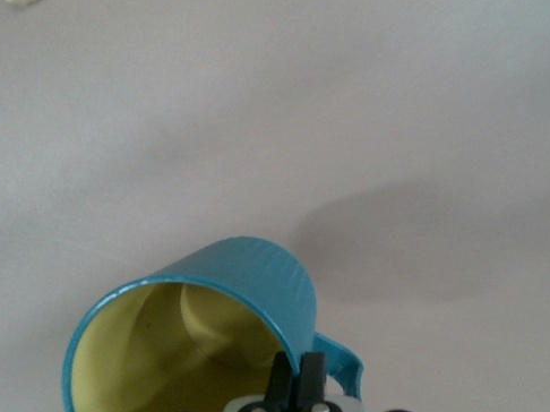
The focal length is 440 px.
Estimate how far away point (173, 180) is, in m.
0.328
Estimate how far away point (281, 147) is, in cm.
31.3
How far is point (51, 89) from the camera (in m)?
0.323
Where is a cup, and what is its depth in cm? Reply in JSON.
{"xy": [186, 338], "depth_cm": 22.0}
